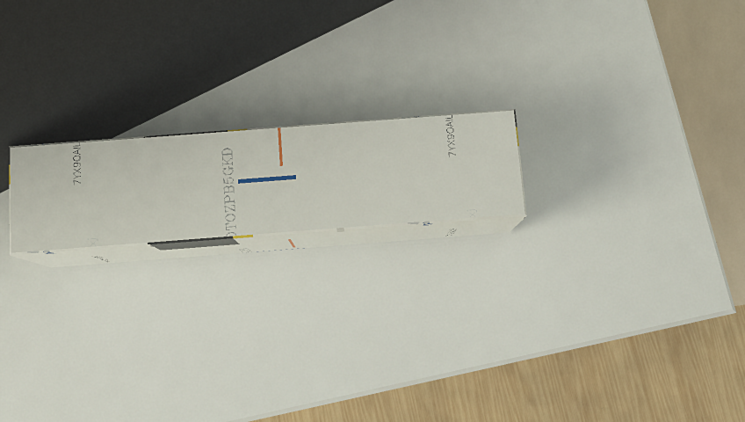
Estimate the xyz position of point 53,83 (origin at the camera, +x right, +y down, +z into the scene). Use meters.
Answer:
(-0.113, -0.045, 0.308)

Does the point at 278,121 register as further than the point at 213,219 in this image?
Yes

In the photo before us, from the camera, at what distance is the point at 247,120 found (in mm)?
383

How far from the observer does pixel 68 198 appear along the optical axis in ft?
1.088

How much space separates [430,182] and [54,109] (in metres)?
0.144

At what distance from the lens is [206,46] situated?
341 mm

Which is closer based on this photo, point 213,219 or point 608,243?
point 213,219

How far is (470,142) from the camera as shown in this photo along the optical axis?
1.101ft

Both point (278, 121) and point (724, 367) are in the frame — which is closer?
point (278, 121)

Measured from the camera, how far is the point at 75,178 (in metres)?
0.333

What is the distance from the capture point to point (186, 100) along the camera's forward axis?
0.383m

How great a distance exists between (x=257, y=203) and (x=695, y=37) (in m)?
0.584

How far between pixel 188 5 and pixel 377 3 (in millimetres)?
109

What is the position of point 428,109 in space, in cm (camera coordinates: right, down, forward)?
(2.5, -4.5, 38.4)

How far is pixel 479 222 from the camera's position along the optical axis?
1.114ft

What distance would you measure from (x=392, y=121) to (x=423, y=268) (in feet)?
0.230

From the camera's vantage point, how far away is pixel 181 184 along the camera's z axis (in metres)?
0.333
